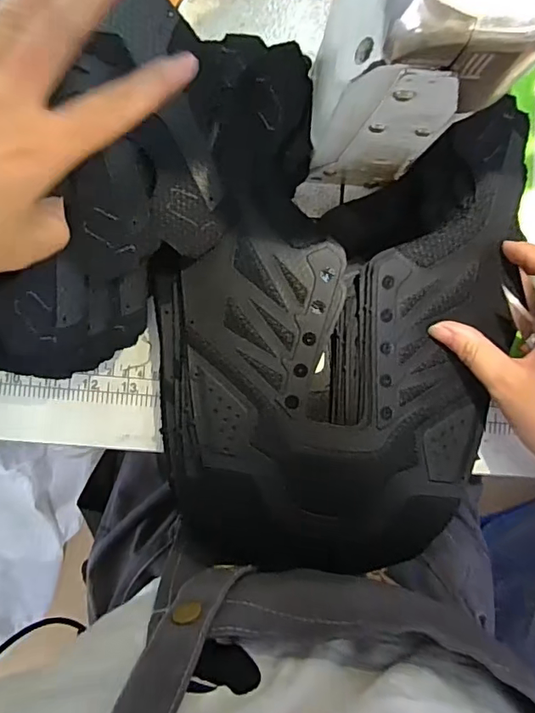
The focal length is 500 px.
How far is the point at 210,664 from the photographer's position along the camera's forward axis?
23.8 cm

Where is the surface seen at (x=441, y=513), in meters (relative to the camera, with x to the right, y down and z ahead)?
(0.104, 0.094, 0.302)

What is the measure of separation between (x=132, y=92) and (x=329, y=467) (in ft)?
0.735

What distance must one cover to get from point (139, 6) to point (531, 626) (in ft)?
2.404

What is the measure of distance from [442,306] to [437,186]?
0.071 m

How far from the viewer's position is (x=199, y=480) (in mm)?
304

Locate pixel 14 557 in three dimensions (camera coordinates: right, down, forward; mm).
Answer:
(-483, 383, 932)

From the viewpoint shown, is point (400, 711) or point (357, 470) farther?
point (357, 470)

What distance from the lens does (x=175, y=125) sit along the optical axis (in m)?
0.267

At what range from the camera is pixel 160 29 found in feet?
0.852

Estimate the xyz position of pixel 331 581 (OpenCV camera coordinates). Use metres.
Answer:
(0.041, 0.146, 0.325)

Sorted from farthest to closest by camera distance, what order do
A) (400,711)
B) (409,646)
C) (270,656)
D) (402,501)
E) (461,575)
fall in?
1. (461,575)
2. (402,501)
3. (409,646)
4. (270,656)
5. (400,711)

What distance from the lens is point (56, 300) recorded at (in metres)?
0.271

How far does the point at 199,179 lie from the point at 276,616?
9.31 inches

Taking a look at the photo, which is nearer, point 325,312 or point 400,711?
point 400,711

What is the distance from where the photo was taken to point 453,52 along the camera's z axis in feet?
0.534

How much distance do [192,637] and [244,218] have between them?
22.5 centimetres

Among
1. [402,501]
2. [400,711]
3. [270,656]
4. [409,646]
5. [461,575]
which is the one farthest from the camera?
[461,575]

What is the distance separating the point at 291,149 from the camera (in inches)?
10.92

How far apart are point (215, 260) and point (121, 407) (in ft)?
0.373

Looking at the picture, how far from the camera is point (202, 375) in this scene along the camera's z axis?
0.301 metres

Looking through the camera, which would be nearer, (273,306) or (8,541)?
(273,306)

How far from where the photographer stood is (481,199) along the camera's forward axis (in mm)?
298
